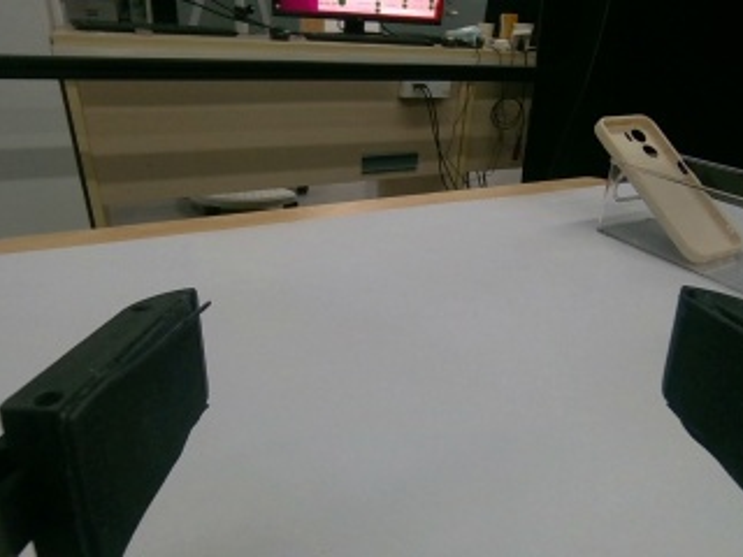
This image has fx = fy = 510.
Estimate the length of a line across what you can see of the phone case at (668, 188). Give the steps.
Physical size ~ 17.2 cm
Edges: (615, 116), (720, 258)
Apparent size = sqrt((720 - 615)**2 + (258 - 116)**2) = 177 px
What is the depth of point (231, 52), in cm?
130.9
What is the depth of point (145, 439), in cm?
7.1
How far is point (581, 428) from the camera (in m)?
0.252
